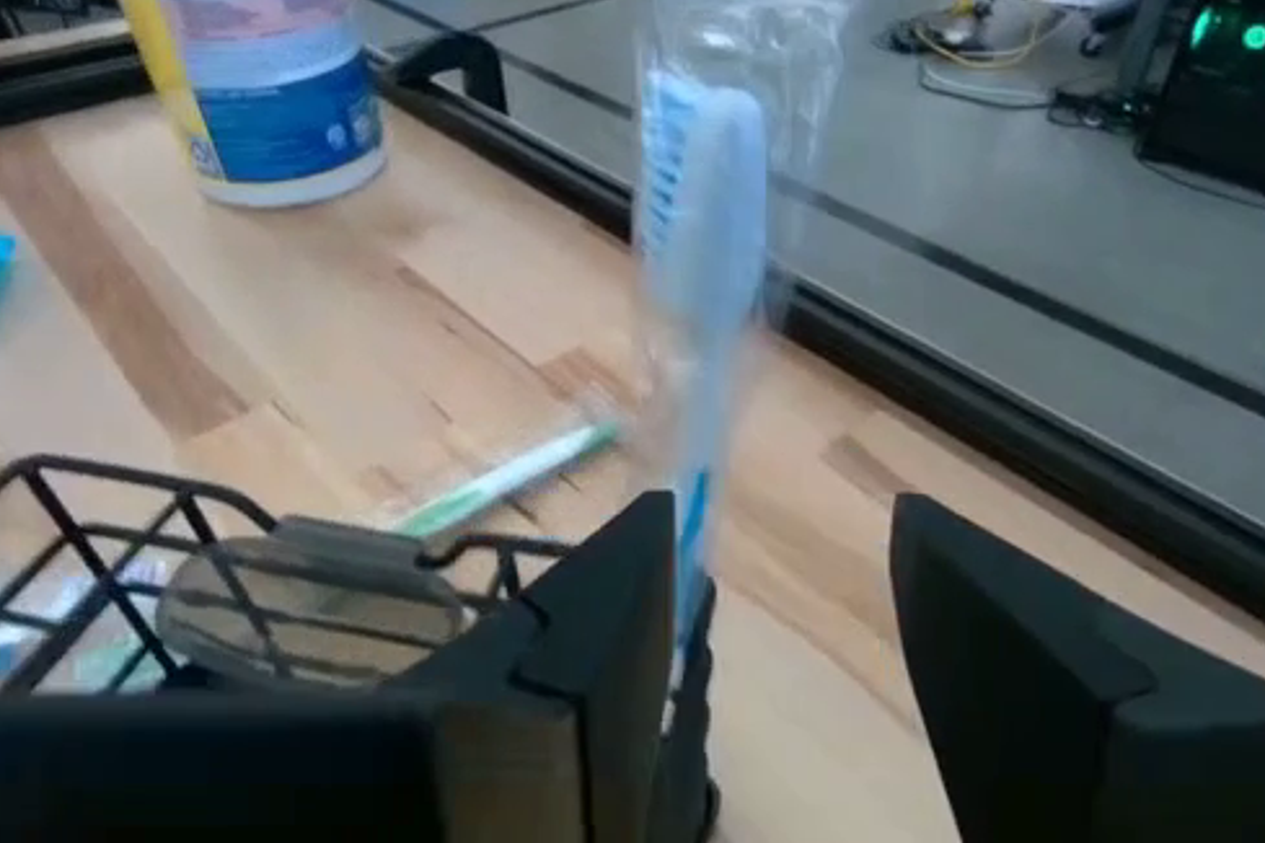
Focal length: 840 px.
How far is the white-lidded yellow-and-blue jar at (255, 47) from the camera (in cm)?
40.8
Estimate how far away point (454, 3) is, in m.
3.529
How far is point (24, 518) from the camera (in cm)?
29.6
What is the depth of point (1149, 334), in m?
1.855
